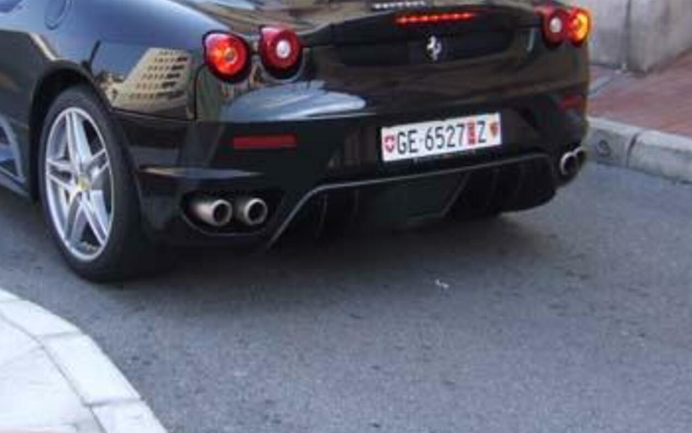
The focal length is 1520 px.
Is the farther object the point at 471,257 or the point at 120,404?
the point at 471,257

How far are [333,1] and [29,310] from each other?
1.55 metres

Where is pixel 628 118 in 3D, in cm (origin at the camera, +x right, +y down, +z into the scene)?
(147, -51, 813)

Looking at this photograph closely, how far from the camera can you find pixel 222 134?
201 inches

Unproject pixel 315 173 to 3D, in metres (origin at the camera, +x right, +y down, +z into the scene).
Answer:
(-0.10, -0.15, 5.21)

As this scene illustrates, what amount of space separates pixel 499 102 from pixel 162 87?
49.0 inches

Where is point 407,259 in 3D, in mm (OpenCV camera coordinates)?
(241, 172, 6123)

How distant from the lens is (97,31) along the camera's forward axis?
5.56 m

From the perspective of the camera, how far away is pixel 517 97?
18.5 feet

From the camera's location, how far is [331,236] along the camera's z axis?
218 inches

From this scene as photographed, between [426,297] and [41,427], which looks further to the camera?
[426,297]

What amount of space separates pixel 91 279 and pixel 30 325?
0.63 m

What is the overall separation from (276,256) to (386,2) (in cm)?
119

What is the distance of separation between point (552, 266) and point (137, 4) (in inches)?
76.8

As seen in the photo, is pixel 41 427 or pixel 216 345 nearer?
pixel 41 427

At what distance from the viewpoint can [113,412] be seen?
175 inches

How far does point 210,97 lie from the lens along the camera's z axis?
5.13 meters

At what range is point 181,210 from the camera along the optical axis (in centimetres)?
523

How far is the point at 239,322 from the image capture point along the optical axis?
5.37 metres

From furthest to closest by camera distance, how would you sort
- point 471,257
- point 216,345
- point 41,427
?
1. point 471,257
2. point 216,345
3. point 41,427

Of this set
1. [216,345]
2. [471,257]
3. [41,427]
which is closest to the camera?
[41,427]

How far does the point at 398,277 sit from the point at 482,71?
886mm

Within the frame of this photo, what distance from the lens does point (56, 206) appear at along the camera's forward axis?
587cm
